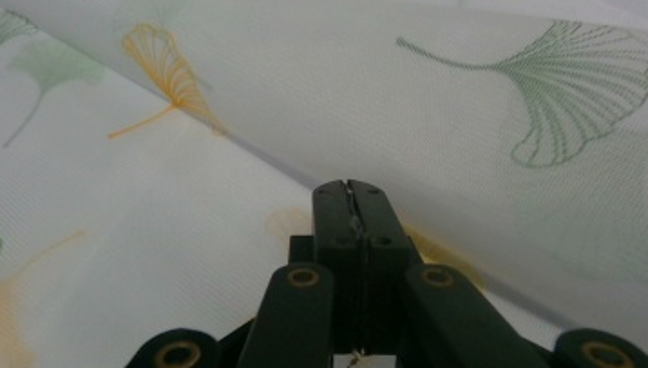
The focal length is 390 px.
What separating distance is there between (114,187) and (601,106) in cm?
18.2

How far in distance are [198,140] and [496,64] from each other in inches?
4.70

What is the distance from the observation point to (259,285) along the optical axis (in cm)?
13.0

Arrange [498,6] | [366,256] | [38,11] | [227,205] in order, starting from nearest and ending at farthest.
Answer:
[366,256], [227,205], [498,6], [38,11]

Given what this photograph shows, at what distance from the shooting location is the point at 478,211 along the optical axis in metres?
0.134

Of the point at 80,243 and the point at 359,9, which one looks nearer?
the point at 80,243

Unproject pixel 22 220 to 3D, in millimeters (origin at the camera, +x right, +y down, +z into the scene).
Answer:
(-120, 14, 152)

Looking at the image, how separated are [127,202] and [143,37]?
0.271ft

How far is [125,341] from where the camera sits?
0.128 m

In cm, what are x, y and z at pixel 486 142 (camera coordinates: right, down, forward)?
(5.7, -1.5, 14.0)

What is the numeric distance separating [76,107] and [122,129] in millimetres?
29

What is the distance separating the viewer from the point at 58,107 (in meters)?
0.174

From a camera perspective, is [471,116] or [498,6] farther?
[498,6]

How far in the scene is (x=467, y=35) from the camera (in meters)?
0.161

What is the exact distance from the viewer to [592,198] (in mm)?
130

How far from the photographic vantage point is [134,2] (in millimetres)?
194

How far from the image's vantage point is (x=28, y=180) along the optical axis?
0.524 ft
